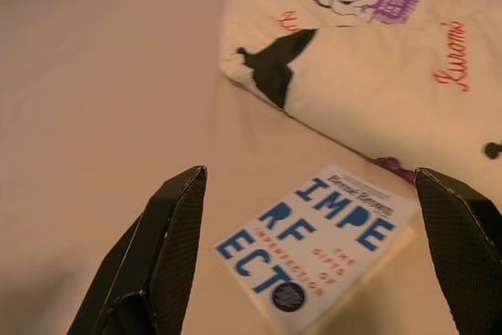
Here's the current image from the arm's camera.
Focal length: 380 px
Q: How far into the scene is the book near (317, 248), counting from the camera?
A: 40.3 cm from the camera.
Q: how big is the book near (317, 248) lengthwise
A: That's around 19.0 cm.
